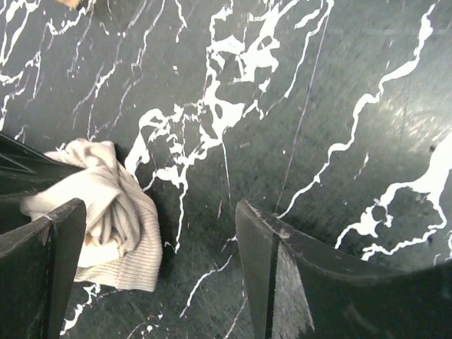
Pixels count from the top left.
Prompt: Relative to my fingertips, how far to the side is the cloth at [120, 255], in inches? Number only. Use signs: + is left.
Response: 1.0

Prompt: Depth to the cloth at [120, 255], please. Give it in inches. Number only.
Response: 7.5

